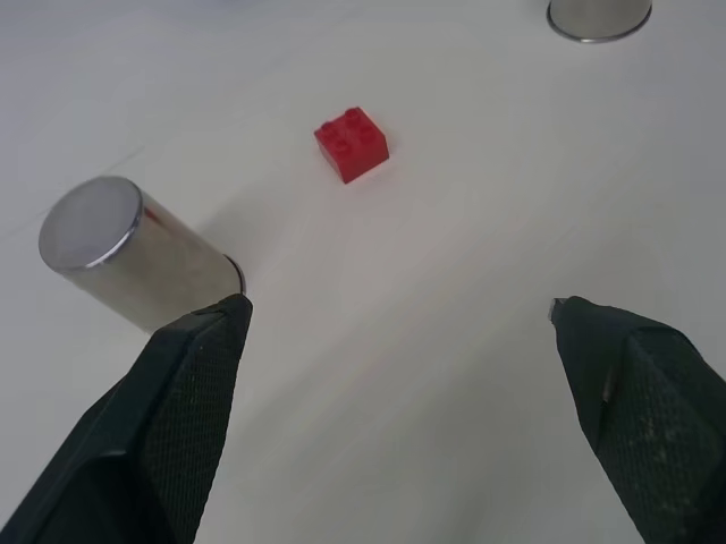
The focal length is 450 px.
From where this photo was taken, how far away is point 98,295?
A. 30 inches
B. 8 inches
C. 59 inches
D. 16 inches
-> B
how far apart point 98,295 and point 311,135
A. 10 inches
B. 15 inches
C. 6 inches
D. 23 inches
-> C
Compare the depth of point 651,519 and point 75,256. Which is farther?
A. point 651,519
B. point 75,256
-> B
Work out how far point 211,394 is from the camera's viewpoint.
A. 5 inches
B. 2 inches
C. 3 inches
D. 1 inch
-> C
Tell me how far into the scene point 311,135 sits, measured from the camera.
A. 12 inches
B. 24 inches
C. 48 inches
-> A
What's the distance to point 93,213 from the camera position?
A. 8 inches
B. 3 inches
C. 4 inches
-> A
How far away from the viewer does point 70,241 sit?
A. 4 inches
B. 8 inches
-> B
